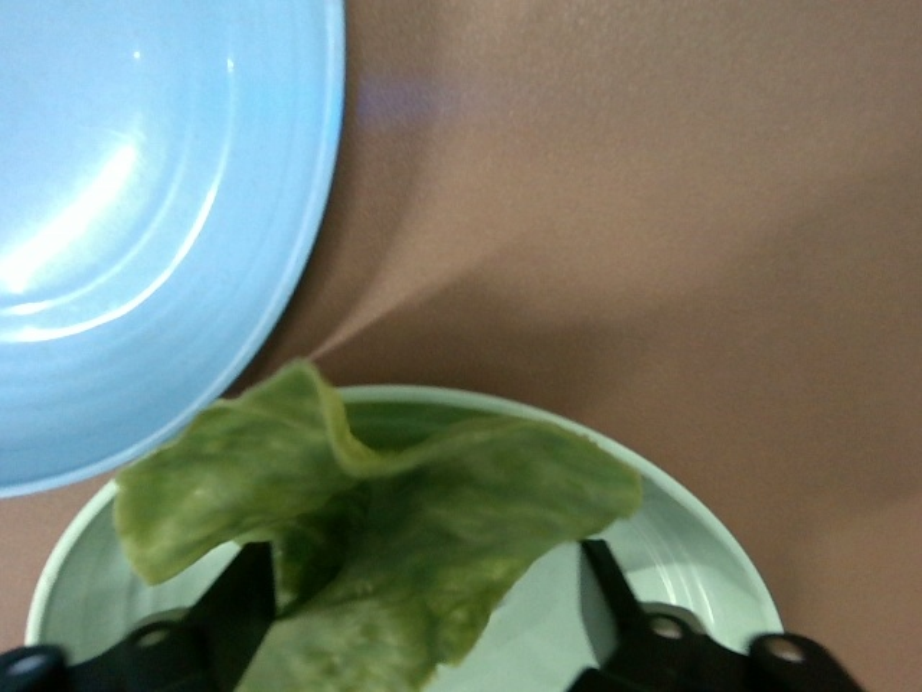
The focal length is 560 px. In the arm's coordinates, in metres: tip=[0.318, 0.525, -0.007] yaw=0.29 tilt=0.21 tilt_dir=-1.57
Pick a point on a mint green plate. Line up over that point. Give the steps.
Mint green plate: pixel (677, 555)
Spot straight below the gripper: (427, 551)
Error right in the picture ≈ 0.065 m
Error up in the picture ≈ 0.017 m
Picture right, in the arm's axes = (cos(yaw), sin(yaw)) = (cos(0.29), sin(0.29)) = (0.958, 0.286)
Picture up, in the arm's axes = (-sin(yaw), cos(yaw)) = (-0.286, 0.958)
Move = error right × picture right + error up × picture up = 0.065 × (0.958, 0.286) + 0.017 × (-0.286, 0.958) = (0.057, 0.035) m
Target = tip + move = (0.318, 0.525) + (0.057, 0.035) = (0.375, 0.560) m
Distance to move = √(0.057² + 0.035²) = 0.067 m
Lined up before the move (within 0.02 m)? 0.067 ≥ 0.02, so no
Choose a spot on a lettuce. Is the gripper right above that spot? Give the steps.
Lettuce: pixel (378, 541)
Spot straight below the gripper: (427, 551)
Error right in the picture ≈ -0.007 m
Error up in the picture ≈ 0.027 m
Picture right, in the arm's axes = (cos(yaw), sin(yaw)) = (cos(0.29), sin(0.29)) = (0.958, 0.286)
Picture up, in the arm's axes = (-sin(yaw), cos(yaw)) = (-0.286, 0.958)
Move = error right × picture right + error up × picture up = -0.007 × (0.958, 0.286) + 0.027 × (-0.286, 0.958) = (-0.014, 0.024) m
Target = tip + move = (0.318, 0.525) + (-0.014, 0.024) = (0.304, 0.549) m
Distance to move = √((-0.014)² + 0.024²) = 0.028 m
Lined up (within 0.02 m)? 0.028 ≥ 0.02, so no
